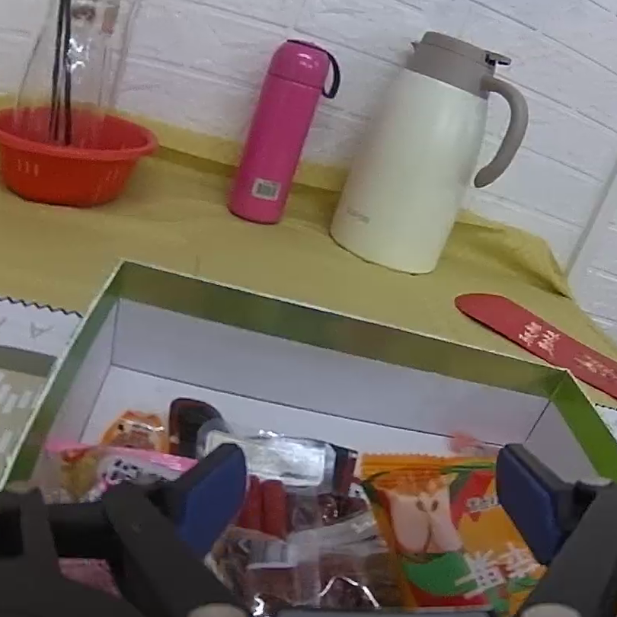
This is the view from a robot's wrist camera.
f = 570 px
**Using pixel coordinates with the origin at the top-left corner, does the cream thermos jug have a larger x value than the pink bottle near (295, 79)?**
yes

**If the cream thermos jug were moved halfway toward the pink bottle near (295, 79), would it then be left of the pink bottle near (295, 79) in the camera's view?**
no

